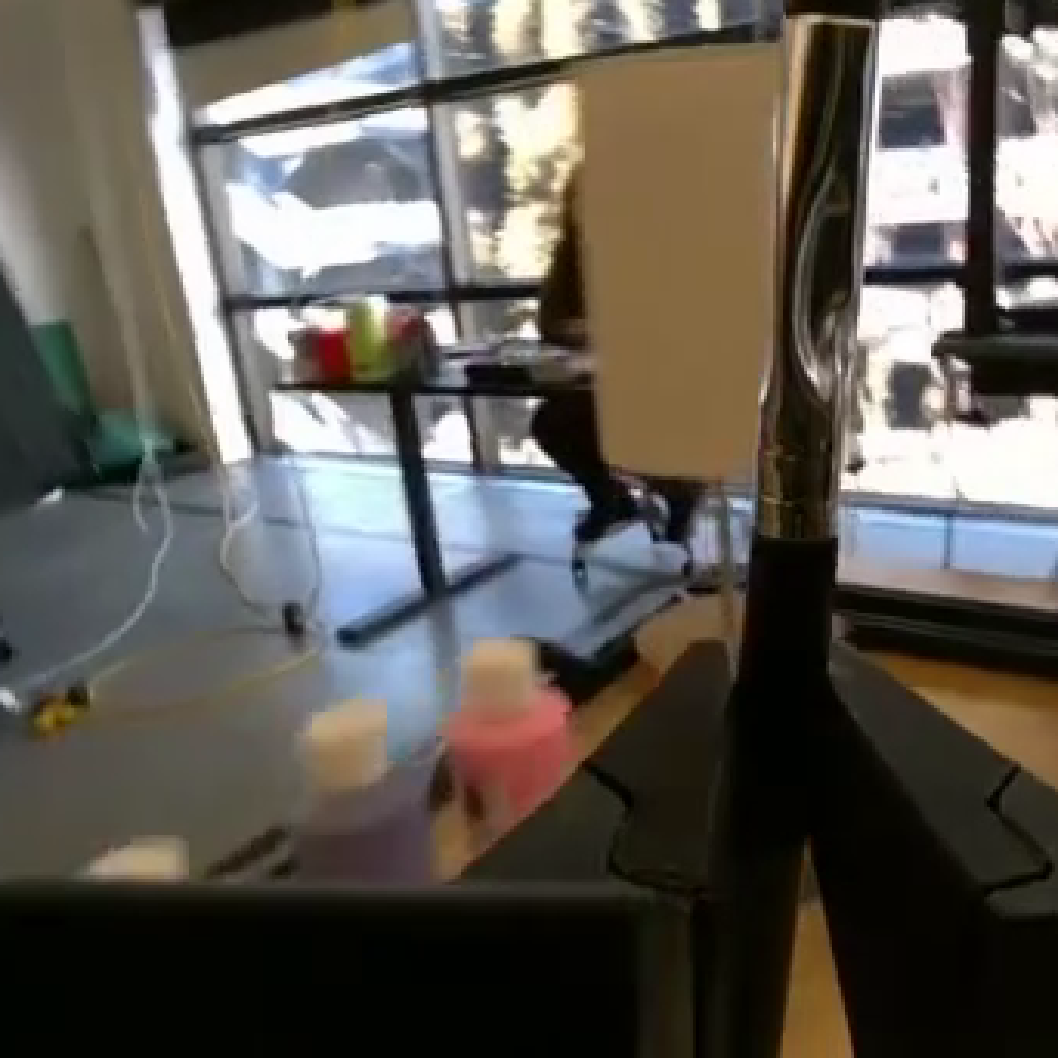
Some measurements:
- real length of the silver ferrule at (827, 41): 0.042 metres
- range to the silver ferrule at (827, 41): 0.075 metres
